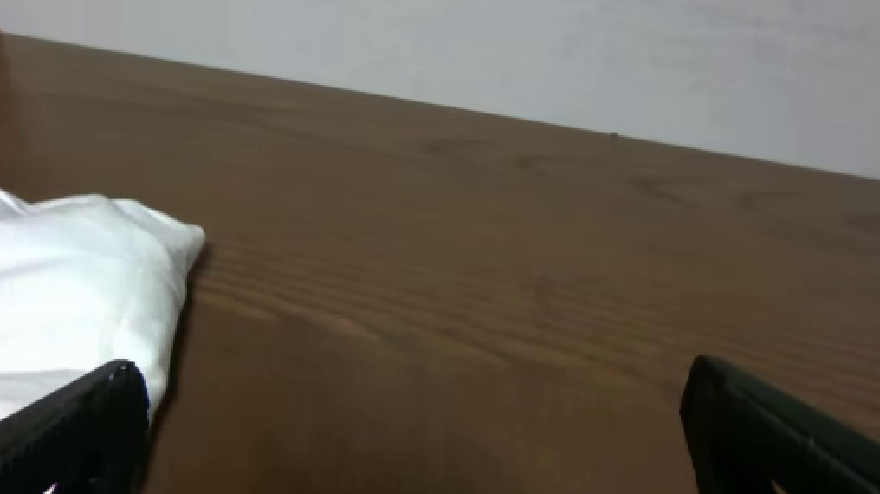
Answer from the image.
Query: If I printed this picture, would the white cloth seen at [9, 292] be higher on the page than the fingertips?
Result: yes
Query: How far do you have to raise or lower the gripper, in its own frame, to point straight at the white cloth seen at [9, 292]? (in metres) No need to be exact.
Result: down: 0.08
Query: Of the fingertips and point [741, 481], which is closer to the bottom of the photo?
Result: point [741, 481]
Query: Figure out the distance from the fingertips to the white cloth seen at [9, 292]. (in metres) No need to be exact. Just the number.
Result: 0.23
